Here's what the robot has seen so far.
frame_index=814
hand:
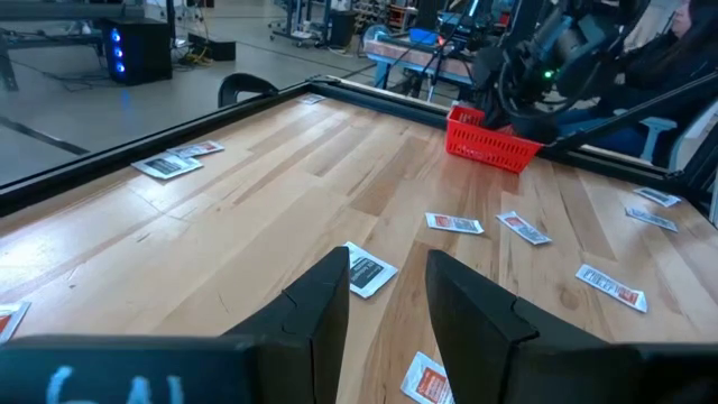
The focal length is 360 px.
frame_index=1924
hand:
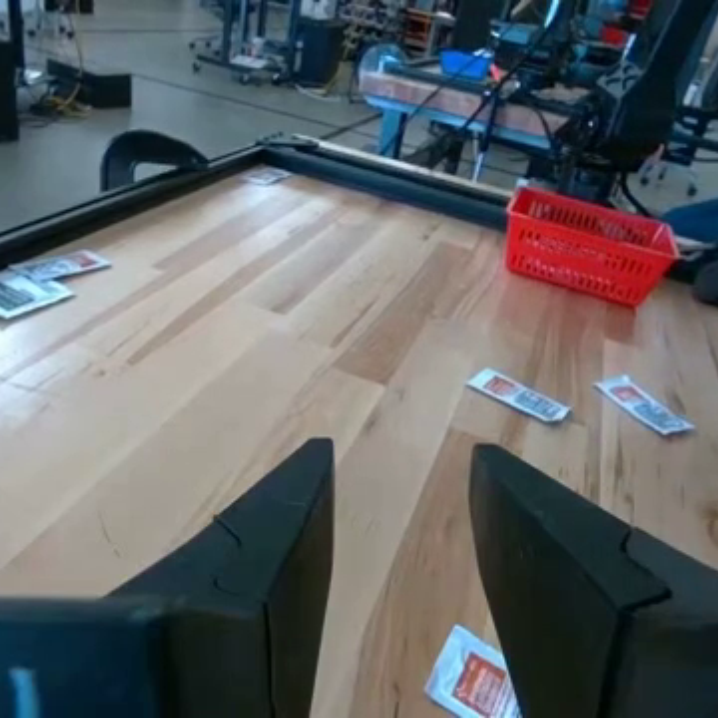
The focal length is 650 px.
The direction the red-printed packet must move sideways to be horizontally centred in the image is left.
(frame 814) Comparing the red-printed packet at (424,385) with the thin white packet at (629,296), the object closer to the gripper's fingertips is the red-printed packet.
